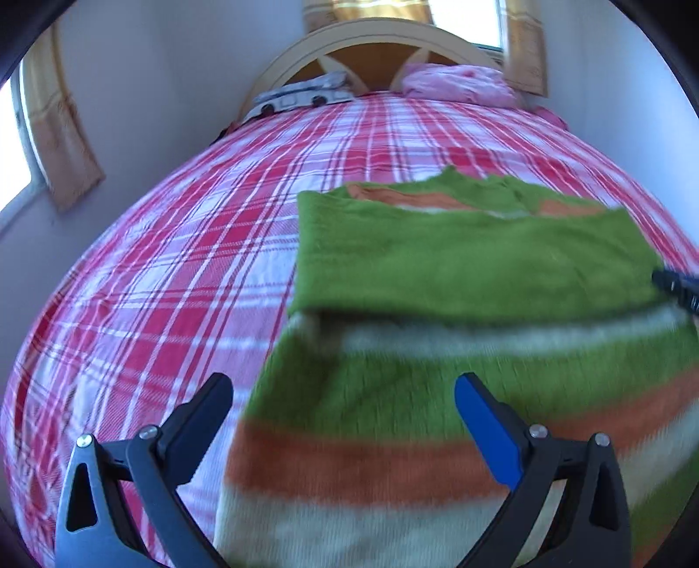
At what distance from the camera does point [403, 265] appear? [cm]

18.0 cm.

Has point [284, 263] got more than 10 cm of space between it and the camera? Write 1 for yes and 0 for no.

1

From where this photo was taken, how far away is point [413, 337]? [cm]

14.3 cm.

Looking from the camera, how much further away is point [335, 108] than point [169, 220]? [cm]

52.3 cm.

Camera-to-point [413, 260] range? [cm]

18.4 cm.

Using depth, how far is point [413, 260] from point [413, 337]? [cm]

6.4 cm.

Tell me how far into the scene point [424, 473] sits, measured from the camera. [cm]

9.3 cm.

